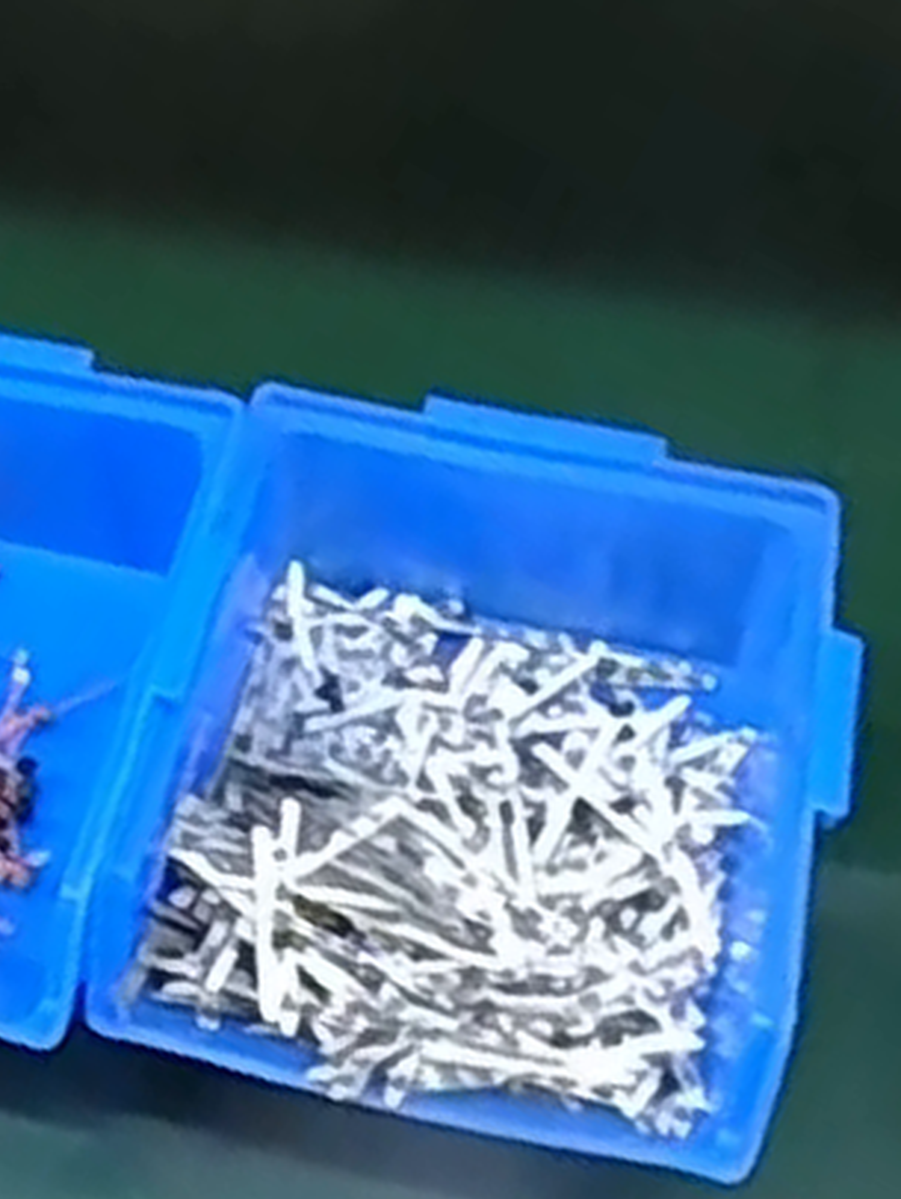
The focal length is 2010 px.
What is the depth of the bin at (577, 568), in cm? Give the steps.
Edges: (573, 422), (409, 1118)
Physical size: about 14.4 cm
Apparent size = sqrt((573 - 409)^2 + (1118 - 422)^2) = 715 px
Distance = focal length * physical size / apparent size = 2010 * 14.4 / 715 = 40.5 cm
